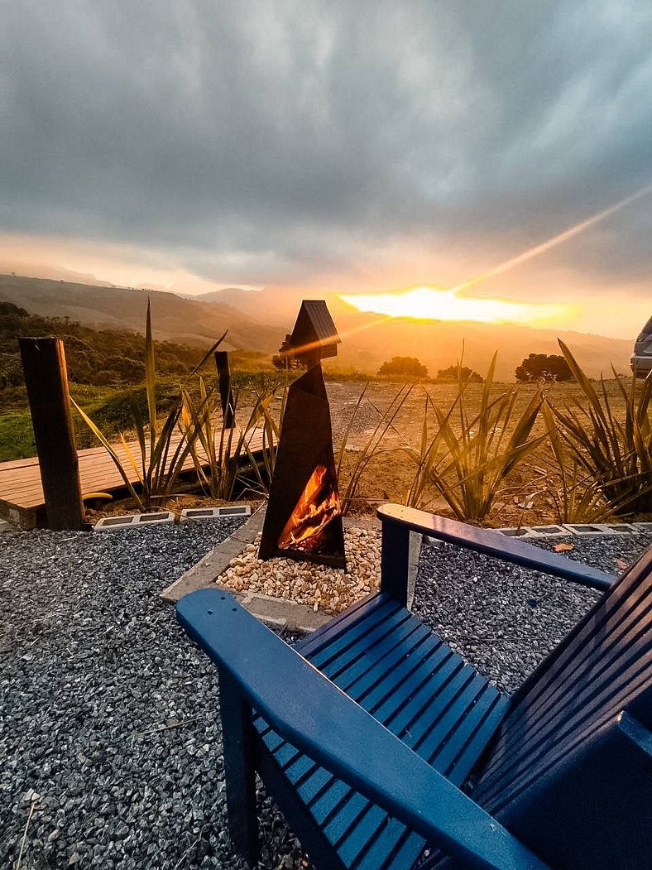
**If you measured the concrete edging with a tape, what would you get along its longest side, in meters?**
I'd guess 0.97 m.

**What is the true length of the concrete block near (134,521), not its size in pixels, in meters?**
0.40 m, roughly.

**Would the chimney cap on fire pit make it through a 0.2 m-wide passage? Reply YES or NO.**
NO

